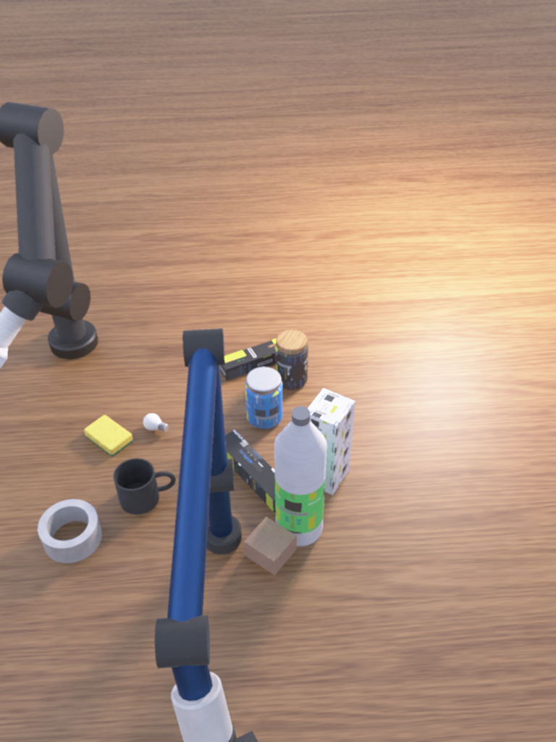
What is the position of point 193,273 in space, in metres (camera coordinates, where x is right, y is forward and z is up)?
(-0.225, 1.998, 0.260)

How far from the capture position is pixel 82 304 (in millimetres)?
1700

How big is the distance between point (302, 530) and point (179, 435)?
37.5 centimetres

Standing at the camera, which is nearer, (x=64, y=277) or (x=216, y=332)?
(x=216, y=332)

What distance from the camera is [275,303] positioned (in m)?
1.90

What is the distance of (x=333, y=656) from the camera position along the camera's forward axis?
48.34 inches

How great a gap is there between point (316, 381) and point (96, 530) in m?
0.59

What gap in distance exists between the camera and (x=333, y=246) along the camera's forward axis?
2085 millimetres

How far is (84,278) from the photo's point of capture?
6.520 feet

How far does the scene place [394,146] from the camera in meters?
2.50

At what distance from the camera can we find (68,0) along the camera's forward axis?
3619mm

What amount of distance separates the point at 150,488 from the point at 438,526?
54.6cm

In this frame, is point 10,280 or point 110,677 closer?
point 110,677

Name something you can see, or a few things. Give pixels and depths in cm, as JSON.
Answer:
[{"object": "box", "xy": [248, 360], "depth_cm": 169.5}]

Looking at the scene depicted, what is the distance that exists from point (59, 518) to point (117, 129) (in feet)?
5.44

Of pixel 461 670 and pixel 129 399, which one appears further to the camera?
pixel 129 399

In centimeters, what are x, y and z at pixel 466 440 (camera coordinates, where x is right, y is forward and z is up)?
(39.3, 156.4, -14.4)

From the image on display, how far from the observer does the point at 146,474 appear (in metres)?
1.47
